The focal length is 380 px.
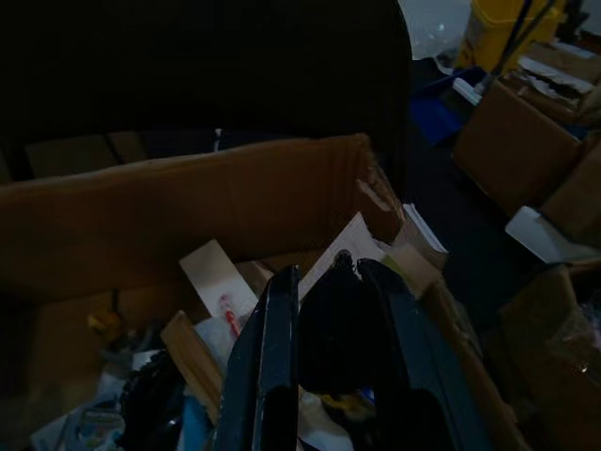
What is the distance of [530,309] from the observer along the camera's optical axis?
58.9cm

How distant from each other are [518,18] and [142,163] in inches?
43.10

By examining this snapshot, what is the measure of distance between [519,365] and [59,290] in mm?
679

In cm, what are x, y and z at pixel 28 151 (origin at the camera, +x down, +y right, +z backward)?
(-7.3, -28.5, -39.7)

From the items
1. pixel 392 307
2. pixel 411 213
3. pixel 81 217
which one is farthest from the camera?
pixel 81 217

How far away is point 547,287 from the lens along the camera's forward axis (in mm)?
560

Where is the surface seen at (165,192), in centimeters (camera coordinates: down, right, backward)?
(-2.8, -12.9, -36.4)

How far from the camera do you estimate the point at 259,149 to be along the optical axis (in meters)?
0.357

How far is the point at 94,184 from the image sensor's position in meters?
0.343

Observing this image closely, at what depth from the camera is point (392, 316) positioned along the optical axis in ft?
0.257

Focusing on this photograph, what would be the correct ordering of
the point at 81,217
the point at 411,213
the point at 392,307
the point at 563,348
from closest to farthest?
the point at 392,307, the point at 411,213, the point at 81,217, the point at 563,348

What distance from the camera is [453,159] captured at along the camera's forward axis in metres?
1.081

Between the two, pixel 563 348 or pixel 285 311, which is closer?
pixel 285 311

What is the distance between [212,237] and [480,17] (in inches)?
45.71

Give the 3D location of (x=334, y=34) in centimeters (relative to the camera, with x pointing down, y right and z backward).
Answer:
(-16.5, 2.9, -33.6)

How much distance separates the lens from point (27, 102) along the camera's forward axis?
1.229 feet

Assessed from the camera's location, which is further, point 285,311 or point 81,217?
point 81,217

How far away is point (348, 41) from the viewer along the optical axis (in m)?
0.338

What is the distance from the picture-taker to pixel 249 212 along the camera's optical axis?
408 millimetres

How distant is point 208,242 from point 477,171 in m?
0.827

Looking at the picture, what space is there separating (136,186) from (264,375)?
325mm

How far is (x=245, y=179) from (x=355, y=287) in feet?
0.955

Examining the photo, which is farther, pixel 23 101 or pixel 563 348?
pixel 563 348
